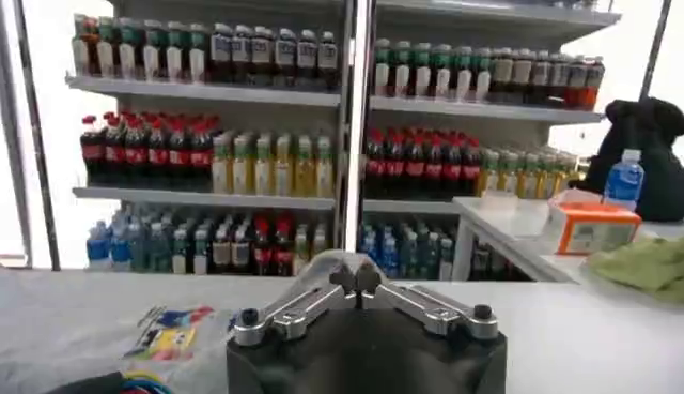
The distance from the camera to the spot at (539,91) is 128.2 centimeters.
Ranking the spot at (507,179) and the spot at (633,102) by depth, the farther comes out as the spot at (507,179).
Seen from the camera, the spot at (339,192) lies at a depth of 117.9 centimeters.
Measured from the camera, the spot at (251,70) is 119.5 centimeters away.
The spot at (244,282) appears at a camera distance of 49.9 centimeters.
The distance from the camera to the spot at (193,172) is 122.5 centimeters.
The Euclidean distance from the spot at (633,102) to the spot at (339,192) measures 94.4 centimeters.
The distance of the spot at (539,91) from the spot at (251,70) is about 103.1 centimeters.
